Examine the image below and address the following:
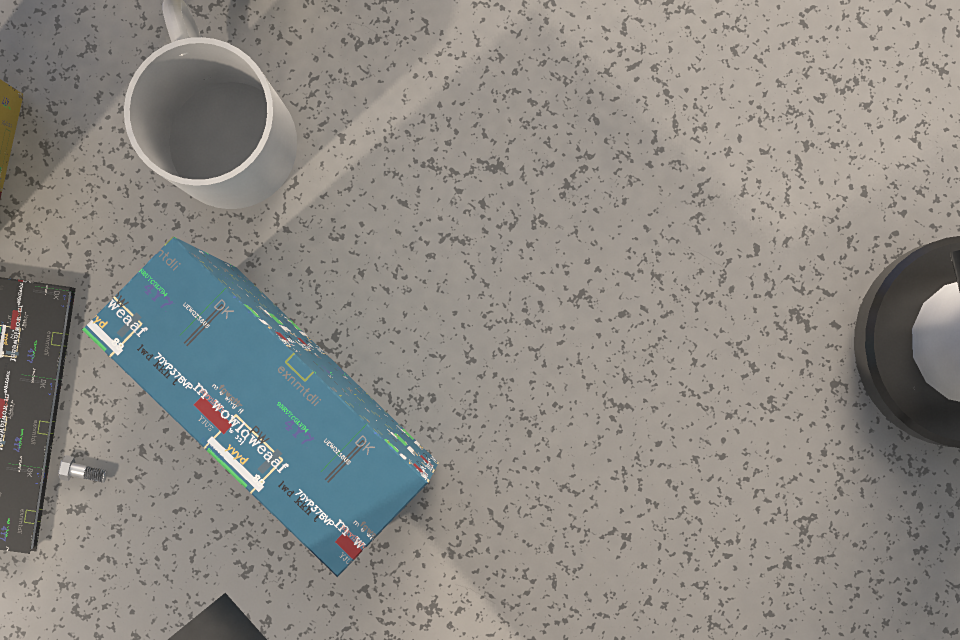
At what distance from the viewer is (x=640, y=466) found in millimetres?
938

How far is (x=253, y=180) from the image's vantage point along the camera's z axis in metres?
0.872

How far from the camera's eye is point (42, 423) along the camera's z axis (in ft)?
3.032

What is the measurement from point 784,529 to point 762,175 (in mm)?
207

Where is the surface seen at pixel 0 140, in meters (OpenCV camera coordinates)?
(-0.275, -0.103, 0.921)

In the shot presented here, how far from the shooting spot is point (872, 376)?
35.76 inches

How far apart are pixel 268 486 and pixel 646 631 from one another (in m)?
0.292

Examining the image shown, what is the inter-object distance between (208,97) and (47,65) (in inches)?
3.84

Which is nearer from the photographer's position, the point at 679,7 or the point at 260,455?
the point at 260,455

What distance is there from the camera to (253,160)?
83.3 centimetres

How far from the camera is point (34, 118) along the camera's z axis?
0.946 metres

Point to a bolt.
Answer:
(79, 470)

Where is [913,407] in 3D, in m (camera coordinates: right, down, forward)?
(0.244, 0.049, 0.904)

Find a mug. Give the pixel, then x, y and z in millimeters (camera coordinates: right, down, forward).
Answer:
(209, 118), at (-158, -118, 942)

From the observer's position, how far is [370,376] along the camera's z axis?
94.0cm

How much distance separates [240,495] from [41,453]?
11.6 centimetres

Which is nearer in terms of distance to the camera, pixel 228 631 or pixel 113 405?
pixel 228 631

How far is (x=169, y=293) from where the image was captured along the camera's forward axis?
2.445 feet
